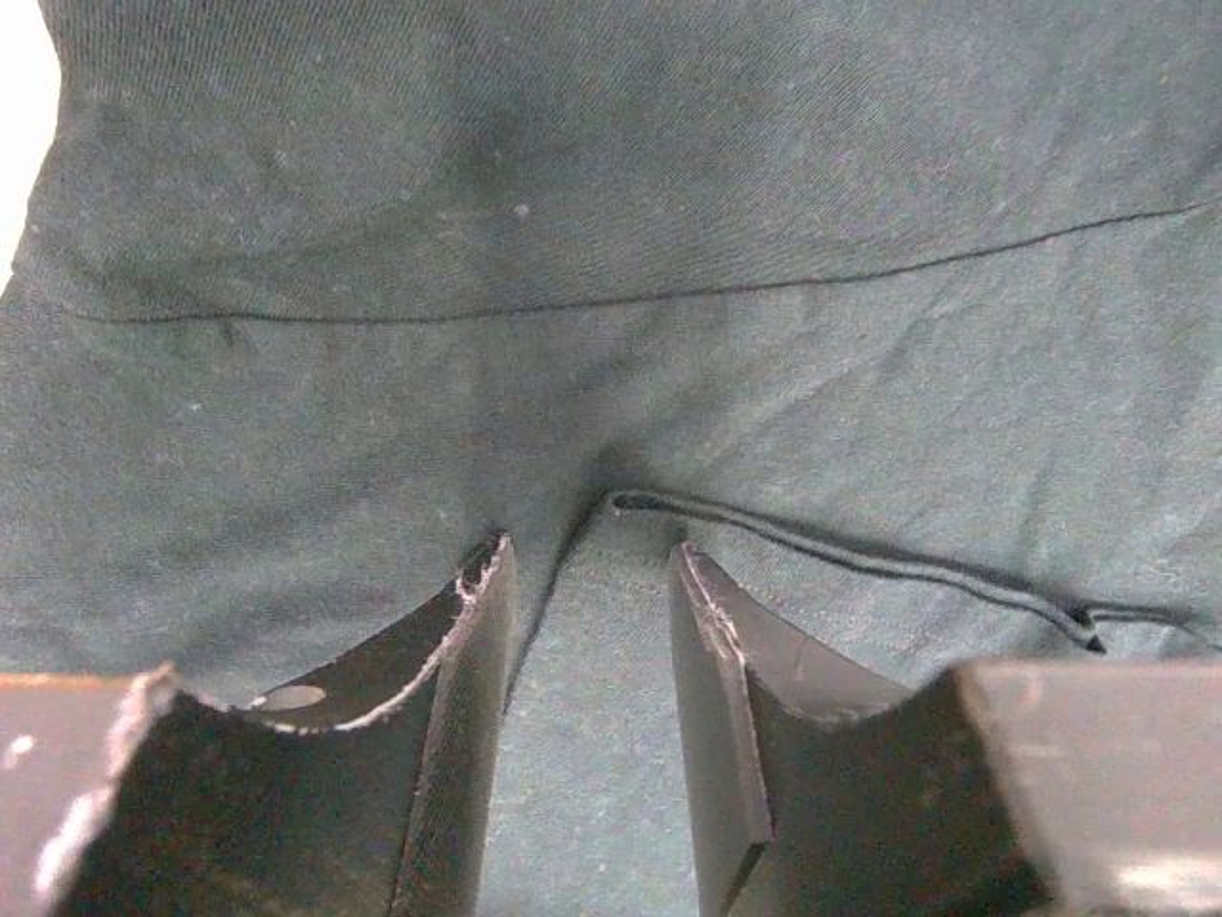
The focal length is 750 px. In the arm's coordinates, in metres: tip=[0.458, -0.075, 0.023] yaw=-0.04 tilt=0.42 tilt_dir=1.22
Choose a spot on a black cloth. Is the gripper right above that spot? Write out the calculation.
Black cloth: at (829, 291)
Going straight down, the gripper lands at: (591, 534)
Gap right in the picture ≈ 0.043 m
Gap up in the picture ≈ 0.050 m
Picture right, in the arm's axes = (cos(yaw), sin(yaw)) = (cos(-0.04), sin(-0.04)) = (0.999, -0.040)
Picture up, in the arm's axes = (-sin(yaw), cos(yaw)) = (0.040, 0.999)
Move = gap right × picture right + gap up × picture up = 0.043 × (0.999, -0.040) + 0.050 × (0.040, 0.999) = (0.045, 0.048) m
Goal = tip + move = (0.458, -0.075) + (0.045, 0.048) = (0.503, -0.027) m
Distance to move = √(0.045² + 0.048²) = 0.066 m
Lined up (within 0.02 m)? 0.066 ≥ 0.02, so no
